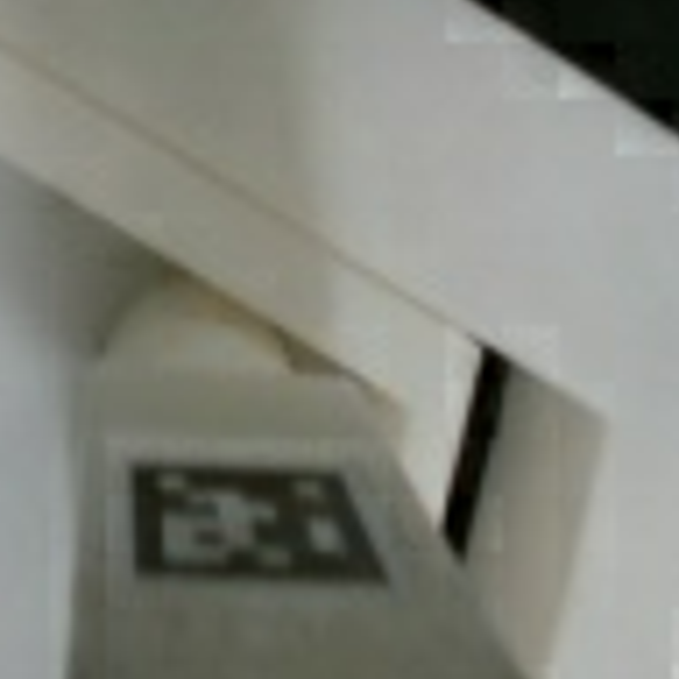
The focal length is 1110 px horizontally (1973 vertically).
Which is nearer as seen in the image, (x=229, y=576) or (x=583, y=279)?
(x=229, y=576)

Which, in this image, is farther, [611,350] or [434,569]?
[611,350]

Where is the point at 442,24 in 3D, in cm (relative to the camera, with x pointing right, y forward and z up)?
(1.2, 13.5, 2.1)

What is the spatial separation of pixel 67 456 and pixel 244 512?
0.214 ft

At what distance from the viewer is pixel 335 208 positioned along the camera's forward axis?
0.441ft

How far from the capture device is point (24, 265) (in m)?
0.152

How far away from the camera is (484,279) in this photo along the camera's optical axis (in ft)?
0.458

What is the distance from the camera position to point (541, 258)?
0.141 m

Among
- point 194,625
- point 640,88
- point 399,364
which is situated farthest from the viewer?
point 640,88

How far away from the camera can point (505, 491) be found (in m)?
0.153

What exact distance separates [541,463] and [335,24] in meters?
0.043

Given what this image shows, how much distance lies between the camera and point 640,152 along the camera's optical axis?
5.61 inches

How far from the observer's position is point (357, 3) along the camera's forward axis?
0.434ft

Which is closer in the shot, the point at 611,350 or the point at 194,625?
the point at 194,625

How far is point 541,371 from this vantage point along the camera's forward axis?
5.61 inches

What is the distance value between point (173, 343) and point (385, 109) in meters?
0.032

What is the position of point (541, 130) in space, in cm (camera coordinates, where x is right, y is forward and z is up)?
(2.4, 13.9, 1.4)

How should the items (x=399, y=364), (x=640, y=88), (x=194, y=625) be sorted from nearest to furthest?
1. (x=194, y=625)
2. (x=399, y=364)
3. (x=640, y=88)

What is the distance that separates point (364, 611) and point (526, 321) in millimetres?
60

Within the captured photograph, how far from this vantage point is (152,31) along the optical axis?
5.01 inches

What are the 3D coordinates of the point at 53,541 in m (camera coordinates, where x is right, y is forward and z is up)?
(-0.041, 0.157, -0.016)
